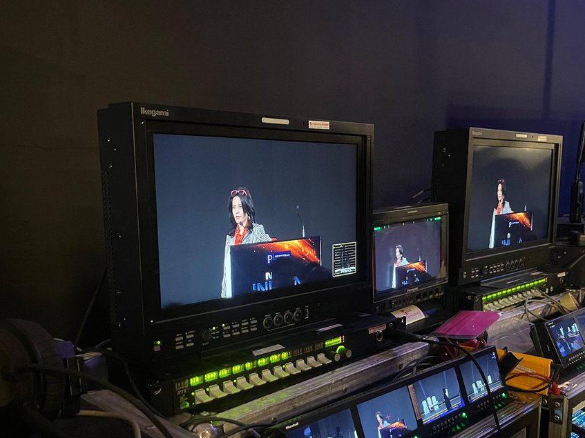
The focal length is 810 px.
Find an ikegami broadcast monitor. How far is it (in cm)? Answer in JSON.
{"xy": [230, 224], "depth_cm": 109.0}
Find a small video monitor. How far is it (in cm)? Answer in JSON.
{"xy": [409, 250], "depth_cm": 146.4}
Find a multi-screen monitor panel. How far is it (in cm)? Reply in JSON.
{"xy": [383, 419], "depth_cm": 104.8}
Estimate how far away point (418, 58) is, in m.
1.80
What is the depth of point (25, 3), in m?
1.15
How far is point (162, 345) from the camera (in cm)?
101.7
